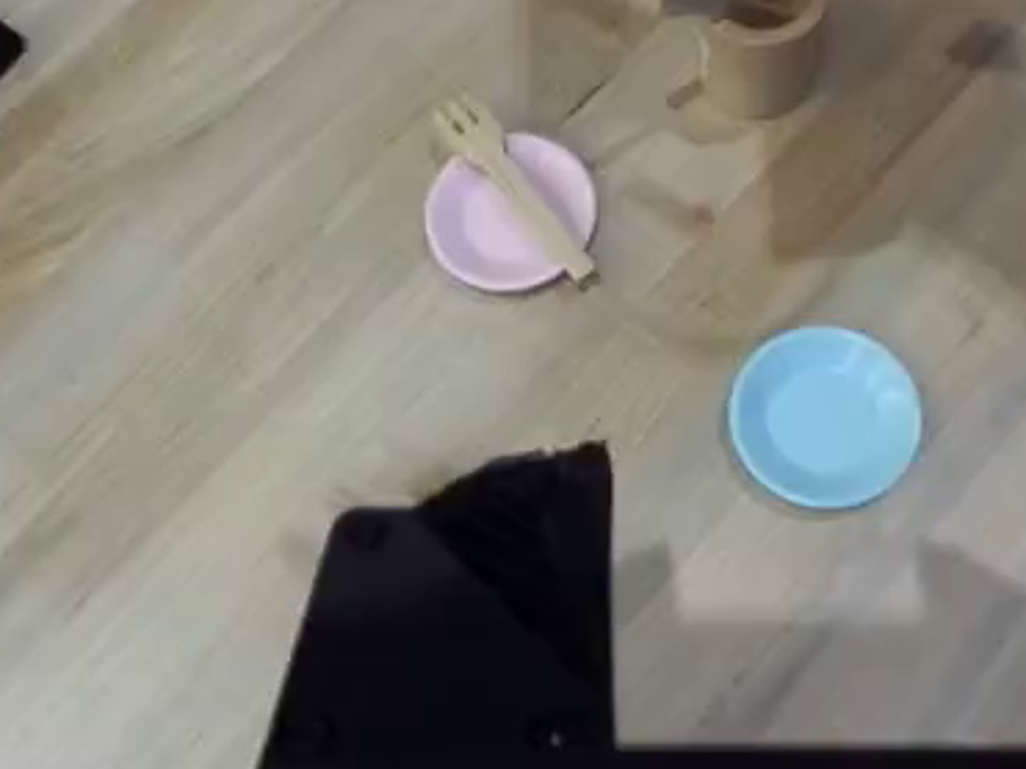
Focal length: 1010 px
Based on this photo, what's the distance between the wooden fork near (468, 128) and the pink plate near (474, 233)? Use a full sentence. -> The direct distance between the wooden fork near (468, 128) and the pink plate near (474, 233) works out to 4.9cm.
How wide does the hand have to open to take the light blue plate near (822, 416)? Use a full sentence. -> A gripper closing on the light blue plate near (822, 416) needs an opening of about 7.9cm.
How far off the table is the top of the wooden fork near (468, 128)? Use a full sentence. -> The top of the wooden fork near (468, 128) is 1.9cm above the table.
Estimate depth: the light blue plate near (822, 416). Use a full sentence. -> The light blue plate near (822, 416) is at a depth of 42.9cm.
